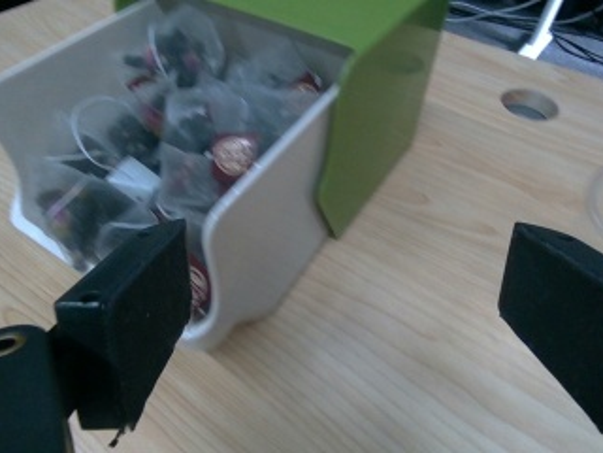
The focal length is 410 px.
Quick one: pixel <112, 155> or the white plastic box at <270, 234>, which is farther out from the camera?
pixel <112, 155>
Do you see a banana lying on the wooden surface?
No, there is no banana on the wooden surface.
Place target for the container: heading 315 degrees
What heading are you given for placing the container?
315 degrees
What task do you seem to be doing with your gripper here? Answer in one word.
Grasping
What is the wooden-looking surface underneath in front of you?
The white and green container
